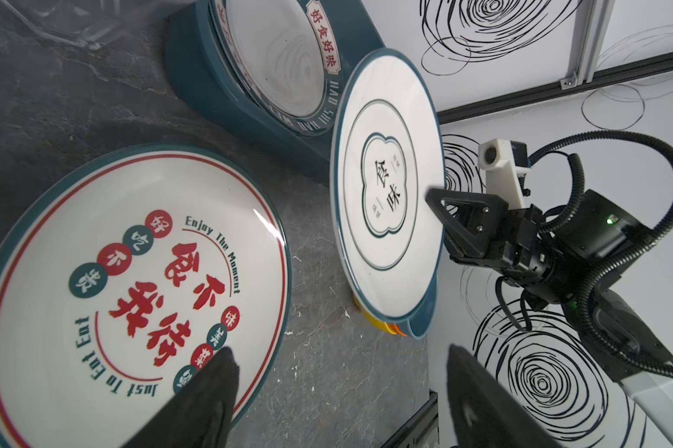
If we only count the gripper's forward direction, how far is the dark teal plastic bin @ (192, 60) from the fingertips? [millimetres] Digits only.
149
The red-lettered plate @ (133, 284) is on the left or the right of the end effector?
left
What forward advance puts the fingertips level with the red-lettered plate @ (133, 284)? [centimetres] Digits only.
7.9
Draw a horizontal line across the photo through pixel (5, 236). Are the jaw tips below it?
yes
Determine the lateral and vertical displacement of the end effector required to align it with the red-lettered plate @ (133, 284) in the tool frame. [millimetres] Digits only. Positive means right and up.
[-131, -43]
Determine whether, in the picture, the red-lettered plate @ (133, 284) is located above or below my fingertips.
above
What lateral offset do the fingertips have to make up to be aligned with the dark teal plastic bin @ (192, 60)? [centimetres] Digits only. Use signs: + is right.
-9.8
